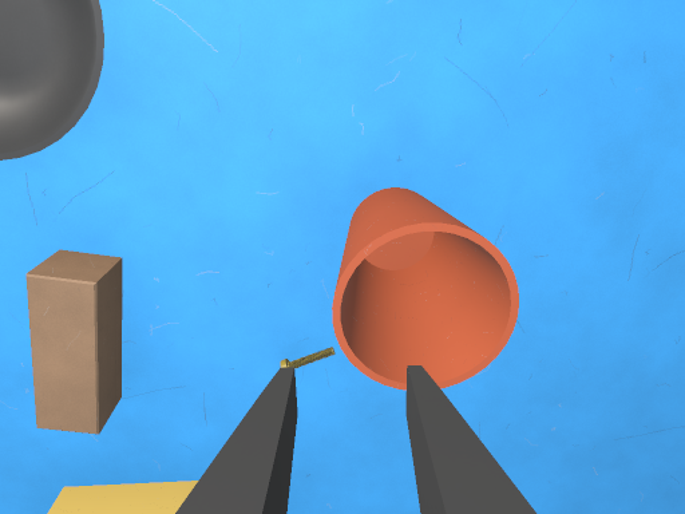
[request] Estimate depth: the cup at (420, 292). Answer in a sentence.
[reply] The distance between the lens and the cup at (420, 292) is 250 mm.
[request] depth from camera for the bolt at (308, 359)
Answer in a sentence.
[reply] The photo places the bolt at (308, 359) at a depth of 289 mm.
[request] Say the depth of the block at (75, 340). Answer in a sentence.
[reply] The distance from the camera to the block at (75, 340) is 249 mm.
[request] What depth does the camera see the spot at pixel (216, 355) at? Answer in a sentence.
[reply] From where the picture was taken, the spot at pixel (216, 355) is about 294 mm away.
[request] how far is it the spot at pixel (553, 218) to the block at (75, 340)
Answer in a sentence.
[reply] The direct distance between the spot at pixel (553, 218) and the block at (75, 340) works out to 249 mm.
